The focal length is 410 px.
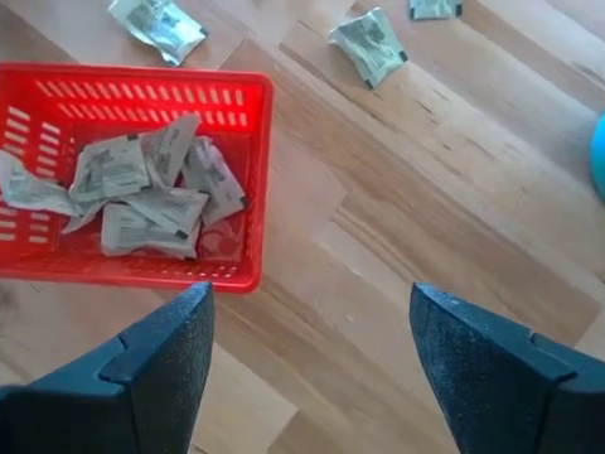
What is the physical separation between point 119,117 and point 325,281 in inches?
6.59

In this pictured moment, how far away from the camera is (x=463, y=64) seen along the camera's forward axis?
0.278m

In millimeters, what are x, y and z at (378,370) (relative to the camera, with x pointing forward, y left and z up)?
(258, -47, -89)

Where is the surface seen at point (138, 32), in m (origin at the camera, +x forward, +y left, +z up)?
(0.271, 0.112, 0.132)

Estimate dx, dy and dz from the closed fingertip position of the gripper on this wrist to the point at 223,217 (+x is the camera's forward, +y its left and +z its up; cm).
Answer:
(14.9, 5.5, 2.5)

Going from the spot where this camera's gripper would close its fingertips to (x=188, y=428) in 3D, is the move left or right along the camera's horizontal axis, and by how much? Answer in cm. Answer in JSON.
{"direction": "left", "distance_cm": 2.8}

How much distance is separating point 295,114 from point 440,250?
0.129 meters

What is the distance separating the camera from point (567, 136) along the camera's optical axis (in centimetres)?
27.6

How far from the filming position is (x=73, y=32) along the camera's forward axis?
0.893 feet

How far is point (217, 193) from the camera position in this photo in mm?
255

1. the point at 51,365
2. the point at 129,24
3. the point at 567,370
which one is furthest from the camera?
the point at 129,24

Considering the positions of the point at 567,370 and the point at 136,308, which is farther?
the point at 136,308

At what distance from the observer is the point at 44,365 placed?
0.823 feet

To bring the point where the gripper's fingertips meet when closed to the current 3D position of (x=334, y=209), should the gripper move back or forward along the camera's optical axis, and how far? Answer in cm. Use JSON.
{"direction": "forward", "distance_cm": 15.7}

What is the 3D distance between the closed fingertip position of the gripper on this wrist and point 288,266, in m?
0.154

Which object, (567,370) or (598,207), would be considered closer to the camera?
(567,370)

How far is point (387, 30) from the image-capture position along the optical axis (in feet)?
0.877

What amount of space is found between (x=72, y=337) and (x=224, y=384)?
10.3 cm

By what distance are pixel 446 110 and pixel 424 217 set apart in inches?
2.87

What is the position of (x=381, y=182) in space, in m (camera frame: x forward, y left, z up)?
(0.269, -0.050, 0.029)

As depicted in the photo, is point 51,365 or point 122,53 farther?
point 122,53

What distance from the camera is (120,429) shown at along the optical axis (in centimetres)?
5.5

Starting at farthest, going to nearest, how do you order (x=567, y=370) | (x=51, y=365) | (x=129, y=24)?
(x=129, y=24), (x=51, y=365), (x=567, y=370)

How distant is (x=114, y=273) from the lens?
0.694ft

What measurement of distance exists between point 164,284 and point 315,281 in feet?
0.322

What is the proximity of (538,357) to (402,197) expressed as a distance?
0.678ft

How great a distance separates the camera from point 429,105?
275 millimetres
